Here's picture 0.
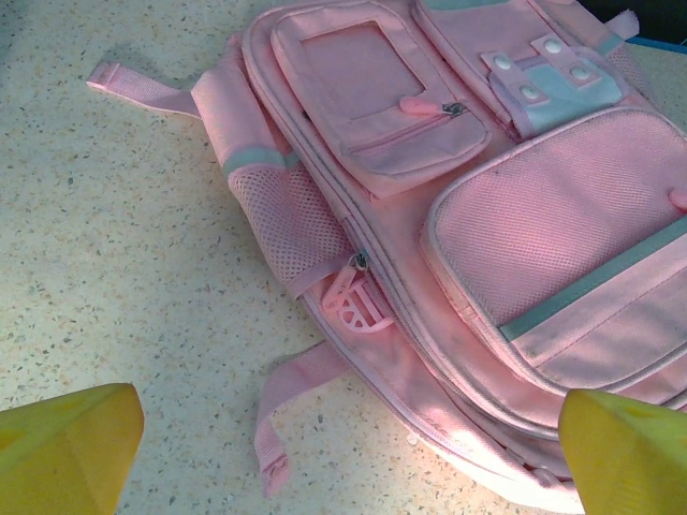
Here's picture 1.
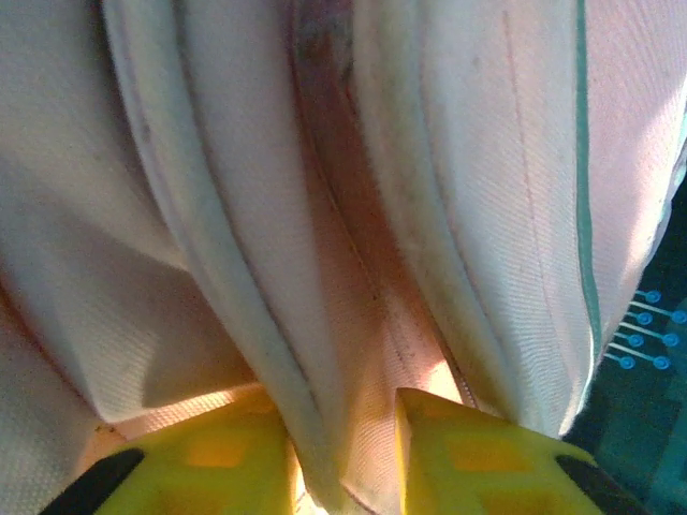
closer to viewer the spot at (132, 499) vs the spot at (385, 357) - the spot at (132, 499)
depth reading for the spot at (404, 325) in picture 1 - 3.4 in
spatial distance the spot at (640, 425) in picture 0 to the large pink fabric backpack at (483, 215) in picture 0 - 7.4 in
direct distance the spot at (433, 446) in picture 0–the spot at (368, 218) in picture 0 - 5.7 in
